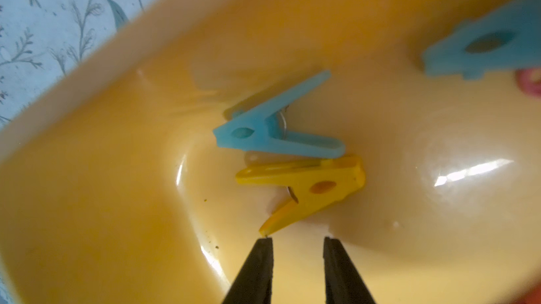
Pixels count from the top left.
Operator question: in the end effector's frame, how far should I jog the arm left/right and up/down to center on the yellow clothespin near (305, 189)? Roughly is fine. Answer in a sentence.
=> The alignment correction needed for the yellow clothespin near (305, 189) in the tool frame is 3 millimeters to the right and 21 millimeters up.
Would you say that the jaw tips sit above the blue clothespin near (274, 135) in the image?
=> Nope.
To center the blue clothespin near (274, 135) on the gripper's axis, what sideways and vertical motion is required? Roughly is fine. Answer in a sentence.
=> The alignment correction needed for the blue clothespin near (274, 135) in the tool frame is 10 millimeters to the left and 44 millimeters up.
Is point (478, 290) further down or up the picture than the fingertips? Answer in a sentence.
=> In the picture, point (478, 290) appears further down.
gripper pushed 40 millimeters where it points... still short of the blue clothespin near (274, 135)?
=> Nope
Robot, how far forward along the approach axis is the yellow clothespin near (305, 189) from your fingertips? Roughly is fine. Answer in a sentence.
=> The remaining forward travel before the fingers are even with the yellow clothespin near (305, 189) is 14 millimeters.
